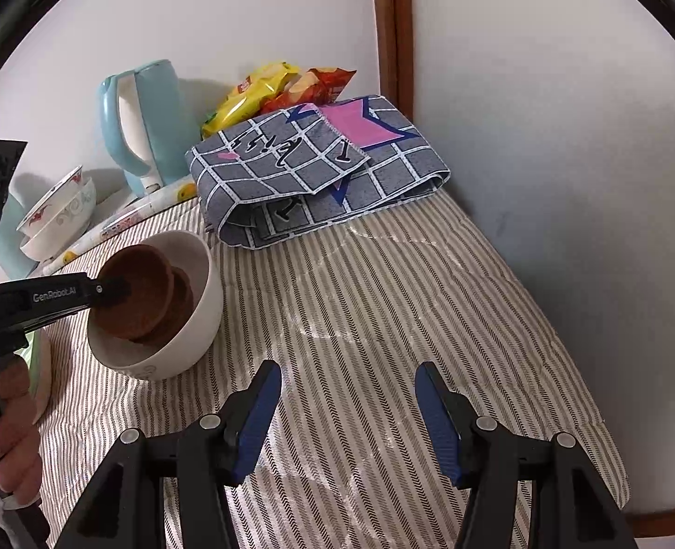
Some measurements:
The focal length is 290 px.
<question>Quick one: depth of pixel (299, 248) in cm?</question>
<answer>26.3 cm.</answer>
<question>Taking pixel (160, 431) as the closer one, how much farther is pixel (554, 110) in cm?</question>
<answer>4.4 cm.</answer>
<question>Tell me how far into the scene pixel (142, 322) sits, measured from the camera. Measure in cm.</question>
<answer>16.6 cm.</answer>
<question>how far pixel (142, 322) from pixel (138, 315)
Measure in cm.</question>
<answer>0.7 cm.</answer>
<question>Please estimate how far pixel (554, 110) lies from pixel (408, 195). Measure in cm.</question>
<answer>20.4 cm.</answer>
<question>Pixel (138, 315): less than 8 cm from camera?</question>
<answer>No.</answer>
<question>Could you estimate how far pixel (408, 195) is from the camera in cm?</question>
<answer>29.3 cm.</answer>
